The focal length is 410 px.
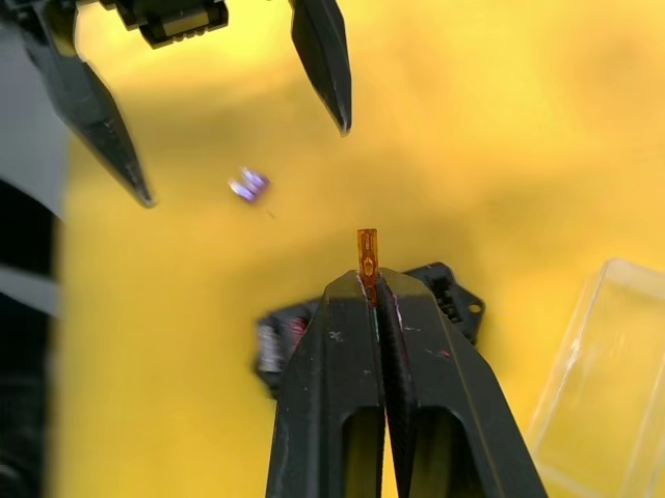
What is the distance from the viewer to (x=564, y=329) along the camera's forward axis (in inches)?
6.86

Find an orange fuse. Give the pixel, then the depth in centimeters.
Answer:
[367, 252], 9.7 centimeters

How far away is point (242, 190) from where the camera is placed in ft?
0.784

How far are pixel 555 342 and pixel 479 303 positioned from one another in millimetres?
35

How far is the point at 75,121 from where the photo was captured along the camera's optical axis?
0.128 metres

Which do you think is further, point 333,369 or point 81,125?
point 81,125

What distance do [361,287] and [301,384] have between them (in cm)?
2.6

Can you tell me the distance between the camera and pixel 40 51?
0.129 m

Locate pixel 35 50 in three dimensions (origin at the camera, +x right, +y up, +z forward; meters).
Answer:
(-0.095, 0.062, 0.129)

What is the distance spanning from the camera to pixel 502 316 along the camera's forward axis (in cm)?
18.2

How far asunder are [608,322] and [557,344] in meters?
0.024

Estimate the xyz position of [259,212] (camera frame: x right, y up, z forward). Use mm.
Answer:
(-42, 19, 233)

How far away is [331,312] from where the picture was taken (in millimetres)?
72

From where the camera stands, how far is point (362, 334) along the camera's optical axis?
67 mm

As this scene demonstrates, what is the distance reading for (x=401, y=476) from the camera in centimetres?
6.5

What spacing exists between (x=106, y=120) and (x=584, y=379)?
0.203 meters

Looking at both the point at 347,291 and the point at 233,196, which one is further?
the point at 233,196
